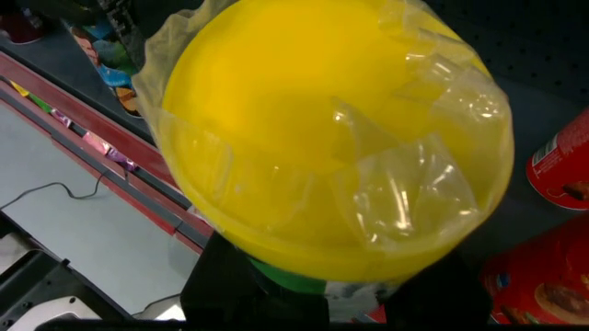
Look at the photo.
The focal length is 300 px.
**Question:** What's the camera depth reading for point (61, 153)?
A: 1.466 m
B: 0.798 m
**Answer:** A

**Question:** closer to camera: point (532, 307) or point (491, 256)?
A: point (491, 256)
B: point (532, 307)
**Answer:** B

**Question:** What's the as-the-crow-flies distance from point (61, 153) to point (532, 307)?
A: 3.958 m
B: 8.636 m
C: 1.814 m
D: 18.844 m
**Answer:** C

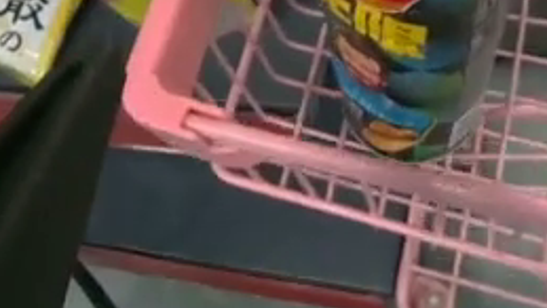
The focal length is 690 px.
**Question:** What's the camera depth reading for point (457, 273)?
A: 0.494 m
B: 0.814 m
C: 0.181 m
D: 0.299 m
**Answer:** B

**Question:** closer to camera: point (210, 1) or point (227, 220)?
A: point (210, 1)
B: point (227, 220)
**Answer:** A

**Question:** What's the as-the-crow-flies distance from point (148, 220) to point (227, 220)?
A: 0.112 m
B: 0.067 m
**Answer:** A

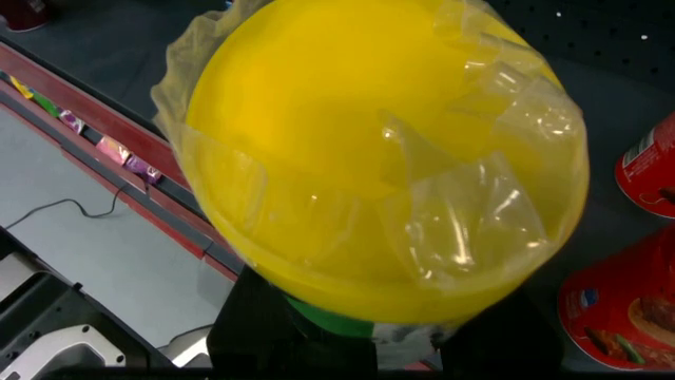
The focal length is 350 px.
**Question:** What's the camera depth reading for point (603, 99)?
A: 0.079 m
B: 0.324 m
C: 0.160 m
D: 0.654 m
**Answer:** B

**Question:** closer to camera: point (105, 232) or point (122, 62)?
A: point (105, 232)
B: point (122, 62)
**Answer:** B

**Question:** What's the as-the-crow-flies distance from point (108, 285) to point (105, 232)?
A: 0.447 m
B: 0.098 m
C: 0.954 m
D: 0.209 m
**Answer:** D

